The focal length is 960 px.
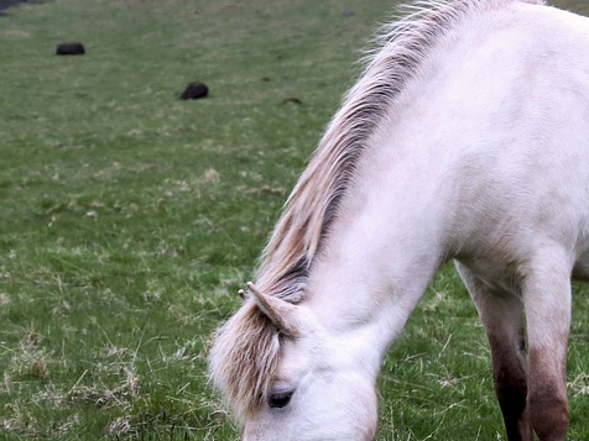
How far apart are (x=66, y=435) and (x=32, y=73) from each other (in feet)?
123

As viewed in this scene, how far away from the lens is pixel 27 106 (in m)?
35.0

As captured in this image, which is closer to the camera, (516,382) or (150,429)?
(516,382)

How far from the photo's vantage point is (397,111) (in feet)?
19.2

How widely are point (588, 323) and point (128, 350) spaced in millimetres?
5388

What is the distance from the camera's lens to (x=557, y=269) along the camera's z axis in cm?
559

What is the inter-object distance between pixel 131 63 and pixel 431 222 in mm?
40937

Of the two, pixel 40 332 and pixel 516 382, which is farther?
pixel 40 332

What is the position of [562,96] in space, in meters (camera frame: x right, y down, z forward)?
(1.63, -0.76, 5.79)

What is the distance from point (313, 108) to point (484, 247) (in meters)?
27.7

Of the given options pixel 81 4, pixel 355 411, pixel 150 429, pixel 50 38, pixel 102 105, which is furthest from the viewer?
pixel 81 4

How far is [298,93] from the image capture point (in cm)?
3629

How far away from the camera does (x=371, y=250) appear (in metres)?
5.51

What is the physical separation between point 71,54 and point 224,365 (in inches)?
1740

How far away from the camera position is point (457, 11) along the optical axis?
20.7 ft

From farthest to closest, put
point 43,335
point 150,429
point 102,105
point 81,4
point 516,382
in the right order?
point 81,4 > point 102,105 > point 43,335 > point 150,429 > point 516,382

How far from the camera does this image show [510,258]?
5635mm

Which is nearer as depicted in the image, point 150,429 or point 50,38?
point 150,429

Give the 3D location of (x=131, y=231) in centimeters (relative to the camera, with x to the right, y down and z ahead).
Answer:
(-298, 18, 1758)

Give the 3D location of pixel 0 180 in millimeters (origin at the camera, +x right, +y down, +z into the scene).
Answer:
(-6907, -951, 22407)

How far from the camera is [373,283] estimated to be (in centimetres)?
548

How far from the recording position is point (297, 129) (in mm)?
29180

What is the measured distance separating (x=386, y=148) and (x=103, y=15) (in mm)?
53914
